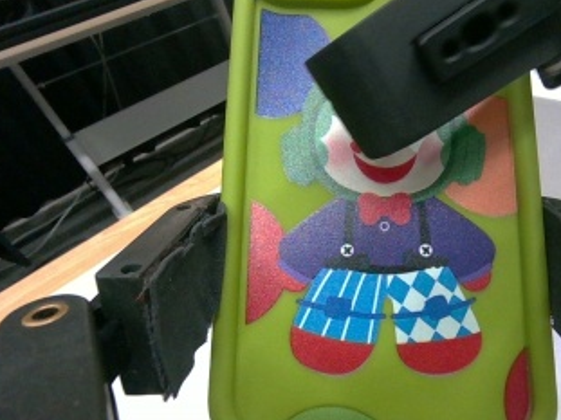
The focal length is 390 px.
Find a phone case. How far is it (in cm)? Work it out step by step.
Position in the image: (381, 325)
Opposite edges: (226, 205), (540, 205)
Size in the image = 540 - 226 = 314 px
True size ≈ 6.6 cm
Depth = focal length * true size / size in the image = 390 * 6.6 / 314 = 8.2 cm
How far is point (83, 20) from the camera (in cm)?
90.3
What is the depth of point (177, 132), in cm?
218.5
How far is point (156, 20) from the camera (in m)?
1.733
